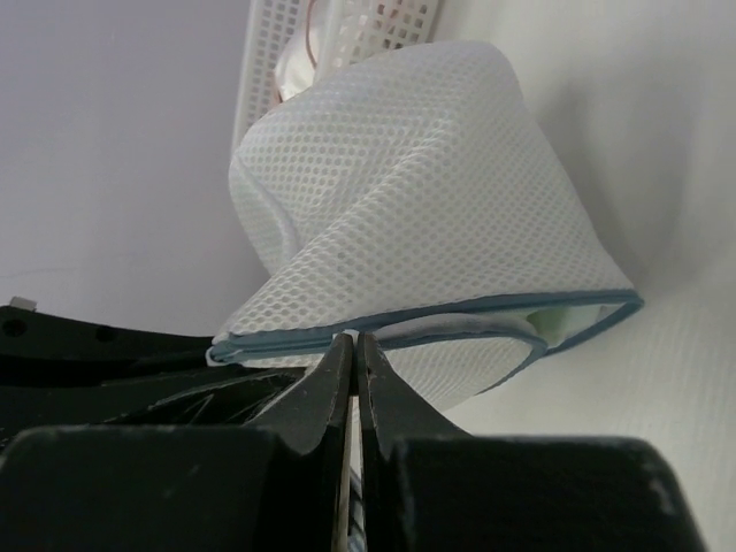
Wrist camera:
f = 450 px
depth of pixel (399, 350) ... 17 cm.
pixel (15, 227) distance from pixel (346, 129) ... 67 cm.
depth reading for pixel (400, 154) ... 17 cm.
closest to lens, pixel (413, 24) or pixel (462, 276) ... Pixel (462, 276).
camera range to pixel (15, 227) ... 63 cm.
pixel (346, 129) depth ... 18 cm.
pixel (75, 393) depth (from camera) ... 17 cm.
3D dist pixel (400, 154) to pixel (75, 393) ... 16 cm.
